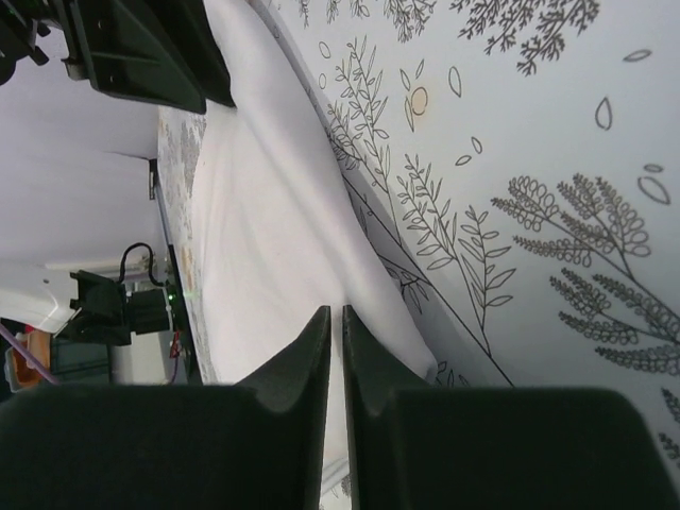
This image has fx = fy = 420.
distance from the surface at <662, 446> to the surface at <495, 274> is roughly 1.7 inches
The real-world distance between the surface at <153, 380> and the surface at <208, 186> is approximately 97.0 inches.
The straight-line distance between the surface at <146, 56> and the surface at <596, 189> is 9.8 inches.
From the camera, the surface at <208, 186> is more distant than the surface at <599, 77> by 9.4 inches.
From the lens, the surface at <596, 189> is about 3.0 inches away.
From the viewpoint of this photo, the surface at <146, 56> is 9.4 inches away.
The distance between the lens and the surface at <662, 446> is 2.8 inches.
